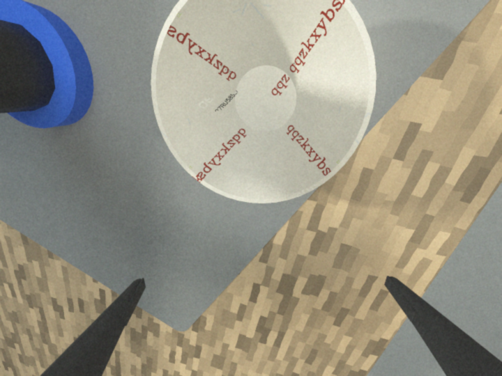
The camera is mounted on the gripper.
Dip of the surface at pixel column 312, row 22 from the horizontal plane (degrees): 53 degrees
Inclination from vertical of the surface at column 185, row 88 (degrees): 37 degrees
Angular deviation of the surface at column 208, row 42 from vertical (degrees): 37 degrees
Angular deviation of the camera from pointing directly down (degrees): 24 degrees
